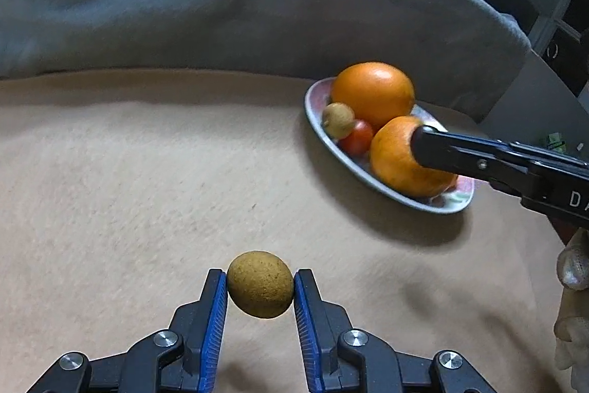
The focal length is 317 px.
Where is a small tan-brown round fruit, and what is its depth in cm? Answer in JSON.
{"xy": [259, 292], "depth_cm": 11.1}
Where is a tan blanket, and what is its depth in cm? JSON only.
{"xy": [61, 215], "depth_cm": 16.1}
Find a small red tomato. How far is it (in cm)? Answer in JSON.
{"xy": [356, 136], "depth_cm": 24.6}
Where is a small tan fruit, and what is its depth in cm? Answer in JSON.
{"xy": [338, 119], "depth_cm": 22.8}
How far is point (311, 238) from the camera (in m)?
0.199
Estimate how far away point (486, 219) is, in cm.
27.0
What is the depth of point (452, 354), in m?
0.066
